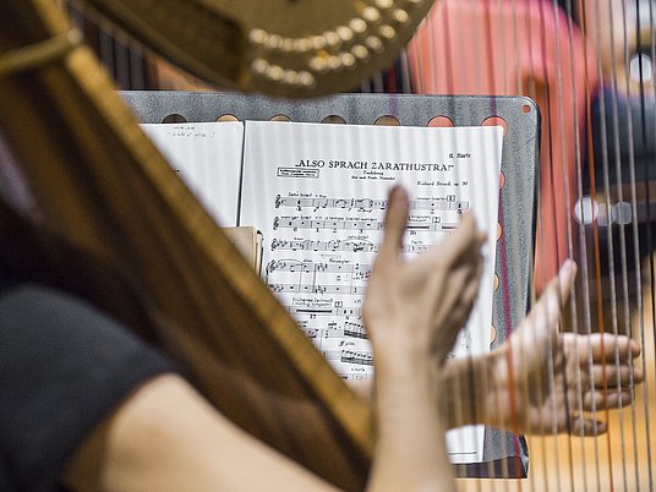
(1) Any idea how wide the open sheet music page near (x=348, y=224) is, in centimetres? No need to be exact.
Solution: about 26 centimetres
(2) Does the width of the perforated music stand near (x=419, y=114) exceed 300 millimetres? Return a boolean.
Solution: true
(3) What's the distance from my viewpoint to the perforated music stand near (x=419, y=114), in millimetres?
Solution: about 1710 millimetres
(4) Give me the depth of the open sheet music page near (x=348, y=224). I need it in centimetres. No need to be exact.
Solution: about 169 centimetres
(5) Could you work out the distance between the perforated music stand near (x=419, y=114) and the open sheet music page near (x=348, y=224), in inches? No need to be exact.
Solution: about 5 inches
